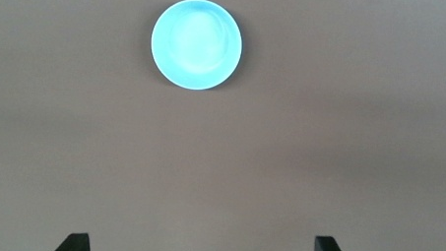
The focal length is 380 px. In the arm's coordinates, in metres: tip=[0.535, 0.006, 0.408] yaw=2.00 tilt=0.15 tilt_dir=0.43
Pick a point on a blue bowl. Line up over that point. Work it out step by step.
Blue bowl: at (197, 46)
Spot straight below the gripper: (219, 79)
Offset right in the image: about -0.032 m
Offset up in the image: about 0.042 m
Image right, in the arm's axes = (cos(yaw), sin(yaw)) = (cos(2.00), sin(2.00)) = (-0.416, 0.909)
Image up, in the arm's axes = (-sin(yaw), cos(yaw)) = (-0.909, -0.416)
Move = offset right * image right + offset up * image up = -0.032 * (-0.416, 0.909) + 0.042 * (-0.909, -0.416) = (-0.025, -0.047) m
Goal = tip + move = (0.535, 0.006) + (-0.025, -0.047) = (0.510, -0.041) m
Length of the move = sqrt((-0.025)^2 + (-0.047)^2) = 0.053 m
Lined up before the move (within 0.02 m)? 0.053 >= 0.02, so no
